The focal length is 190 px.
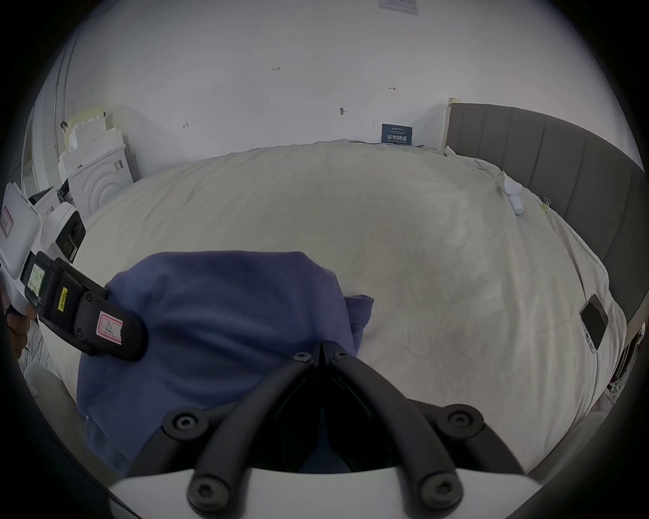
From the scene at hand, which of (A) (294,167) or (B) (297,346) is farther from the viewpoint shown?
(A) (294,167)

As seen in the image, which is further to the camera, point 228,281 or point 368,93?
point 368,93

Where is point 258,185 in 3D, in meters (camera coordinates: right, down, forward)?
(-0.137, -0.153, 0.362)

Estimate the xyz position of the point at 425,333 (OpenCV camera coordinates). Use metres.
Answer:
(0.080, 0.059, 0.133)

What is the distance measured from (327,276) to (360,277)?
0.06 metres

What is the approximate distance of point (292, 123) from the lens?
2.866 feet

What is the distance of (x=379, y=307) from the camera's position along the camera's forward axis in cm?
15.4

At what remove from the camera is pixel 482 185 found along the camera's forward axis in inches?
14.02

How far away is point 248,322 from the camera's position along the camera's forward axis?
0.11 metres

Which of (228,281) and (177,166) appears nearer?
(228,281)

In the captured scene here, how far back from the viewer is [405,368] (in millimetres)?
115

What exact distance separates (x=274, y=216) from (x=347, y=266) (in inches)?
5.48

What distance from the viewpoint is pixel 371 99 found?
0.77 metres

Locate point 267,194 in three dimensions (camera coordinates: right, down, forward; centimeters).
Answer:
(-10.3, -11.8, 32.3)

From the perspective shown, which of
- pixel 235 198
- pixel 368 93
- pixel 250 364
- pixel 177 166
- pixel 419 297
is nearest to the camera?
pixel 250 364

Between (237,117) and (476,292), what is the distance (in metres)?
1.27

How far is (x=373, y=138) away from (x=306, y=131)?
14.60 inches

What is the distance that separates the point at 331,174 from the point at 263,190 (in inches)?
5.78

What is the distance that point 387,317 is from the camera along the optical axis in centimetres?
14.7

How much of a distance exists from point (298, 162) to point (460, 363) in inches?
21.61

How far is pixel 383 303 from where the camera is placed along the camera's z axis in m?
0.16

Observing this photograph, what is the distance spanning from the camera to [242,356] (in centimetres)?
10.3

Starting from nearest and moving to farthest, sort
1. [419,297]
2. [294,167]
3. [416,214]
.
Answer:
[419,297], [416,214], [294,167]
